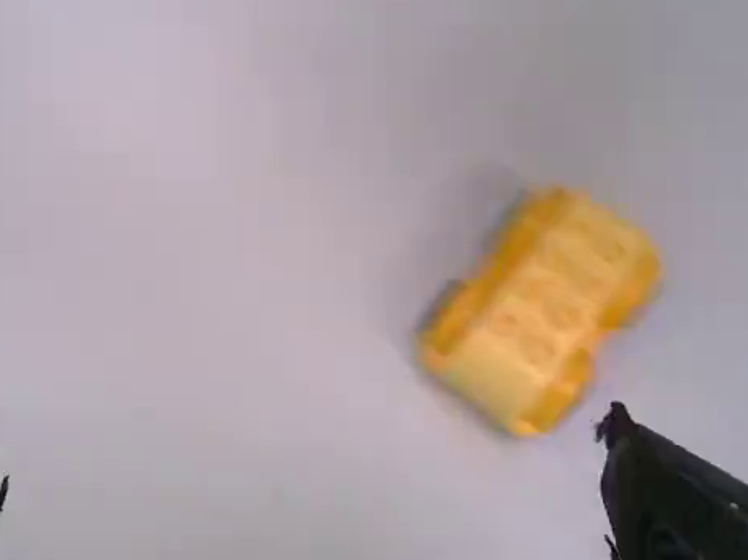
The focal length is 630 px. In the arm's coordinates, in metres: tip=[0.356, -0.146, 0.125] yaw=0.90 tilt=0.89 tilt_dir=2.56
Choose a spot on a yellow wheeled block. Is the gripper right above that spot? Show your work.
Yellow wheeled block: pixel (512, 340)
Where the gripper would land: (348, 495)
Error right in the image ≈ 0.062 m
Error up in the image ≈ 0.049 m
Image right, in the arm's axes = (cos(yaw), sin(yaw)) = (cos(0.90), sin(0.90)) = (0.622, 0.783)
Image up, in the arm's axes = (-sin(yaw), cos(yaw)) = (-0.783, 0.622)
Move = error right × image right + error up × image up = 0.062 × (0.622, 0.783) + 0.049 × (-0.783, 0.622) = (0.000, 0.079) m
Goal = tip + move = (0.356, -0.146) + (0.000, 0.079) = (0.356, -0.067) m
Length of the move = √(0.000² + 0.079²) = 0.079 m
Lined up (within 0.02 m)? 0.079 ≥ 0.02, so no
